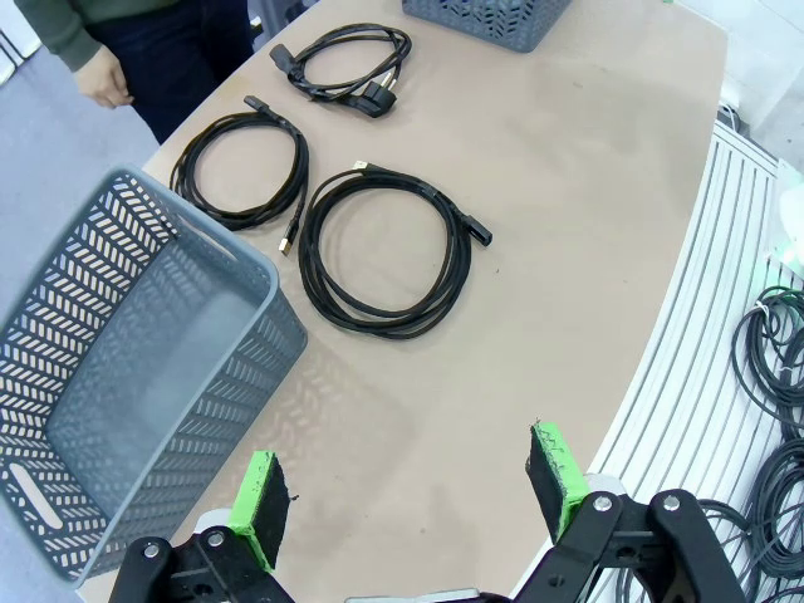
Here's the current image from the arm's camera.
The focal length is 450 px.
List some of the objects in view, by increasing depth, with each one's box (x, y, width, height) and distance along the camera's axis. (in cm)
1. black power cord: [299, 162, 193, 177], 41.1 cm
2. gray plastic basket: [0, 168, 307, 419], 41.6 cm
3. black power cord: [270, 23, 142, 95], 46.4 cm
4. black power cord: [170, 95, 139, 160], 46.8 cm
5. coiled black cable: [731, 286, 73, 155], 50.7 cm

